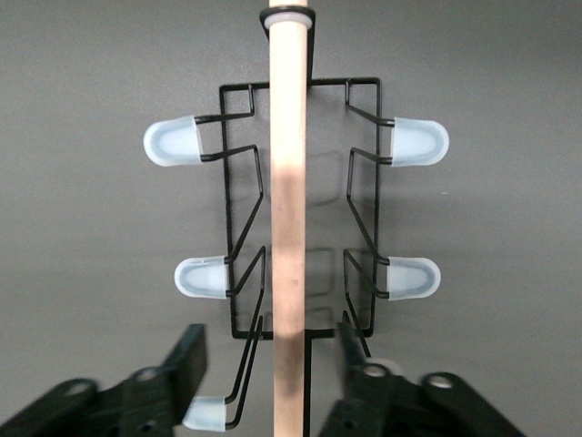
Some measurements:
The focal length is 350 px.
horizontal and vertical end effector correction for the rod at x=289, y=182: right by 0.009 meters; up by 0.080 meters
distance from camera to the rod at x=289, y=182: 0.133 meters
